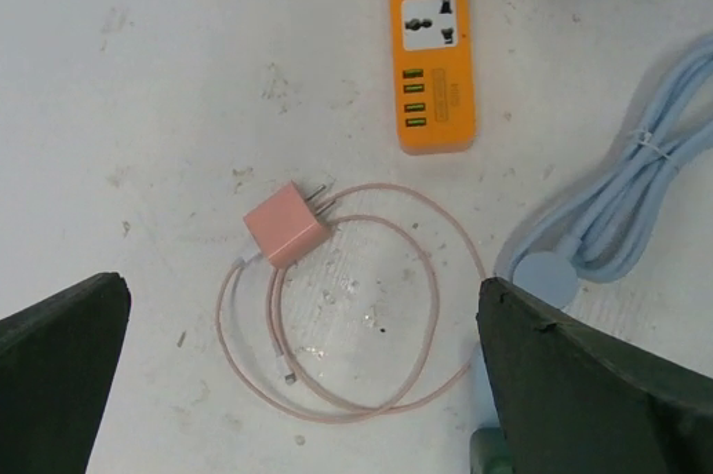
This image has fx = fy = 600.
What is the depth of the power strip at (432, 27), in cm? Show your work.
True span ~ 4.9 cm
Edges: (390, 30), (469, 25)
Span in pixels = sqrt((469 - 390)**2 + (30 - 25)**2) = 79 px
Depth = focal length * true span / span in pixels = 600 * 4.9 / 79 = 37.2 cm
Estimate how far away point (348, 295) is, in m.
0.408
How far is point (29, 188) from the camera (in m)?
0.462
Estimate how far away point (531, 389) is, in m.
0.110
